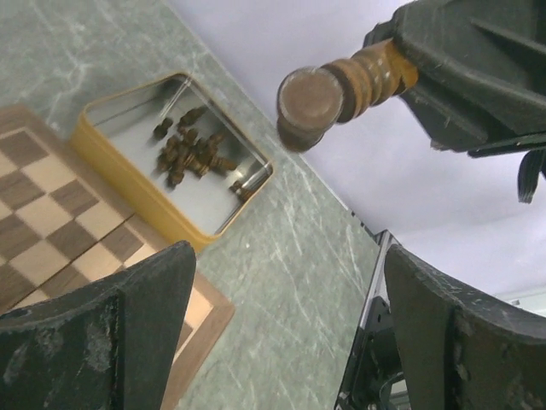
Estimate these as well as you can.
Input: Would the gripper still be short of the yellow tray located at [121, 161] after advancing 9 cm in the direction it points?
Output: Yep.
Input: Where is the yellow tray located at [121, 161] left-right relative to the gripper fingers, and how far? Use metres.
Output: 0.171 m left.
